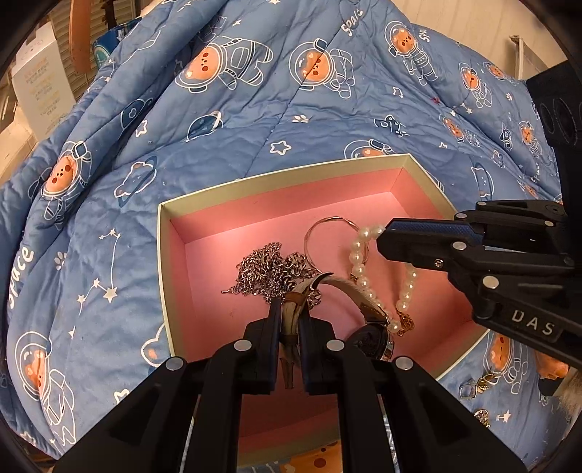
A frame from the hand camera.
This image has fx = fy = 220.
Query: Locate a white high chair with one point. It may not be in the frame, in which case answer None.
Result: None
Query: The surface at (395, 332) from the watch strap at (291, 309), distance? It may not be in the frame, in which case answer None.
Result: 86 mm.
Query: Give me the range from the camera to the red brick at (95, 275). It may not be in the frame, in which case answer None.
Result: None
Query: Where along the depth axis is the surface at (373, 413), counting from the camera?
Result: 46 mm.
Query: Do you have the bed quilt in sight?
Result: Yes.
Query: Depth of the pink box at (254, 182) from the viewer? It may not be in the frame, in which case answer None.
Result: 138 mm.
